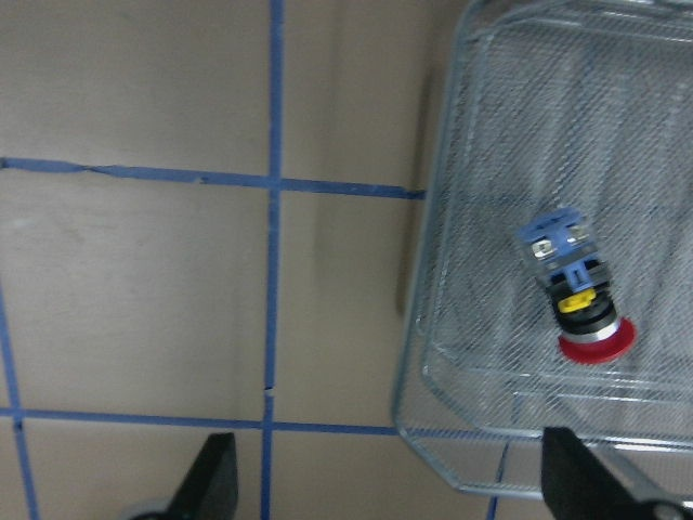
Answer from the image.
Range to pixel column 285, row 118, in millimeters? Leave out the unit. 393
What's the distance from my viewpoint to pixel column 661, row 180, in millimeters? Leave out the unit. 404
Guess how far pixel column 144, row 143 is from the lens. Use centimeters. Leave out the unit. 39.6
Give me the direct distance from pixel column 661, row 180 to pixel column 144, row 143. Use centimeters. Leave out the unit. 41.5
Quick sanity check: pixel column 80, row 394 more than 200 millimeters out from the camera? yes
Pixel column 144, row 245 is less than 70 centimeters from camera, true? yes
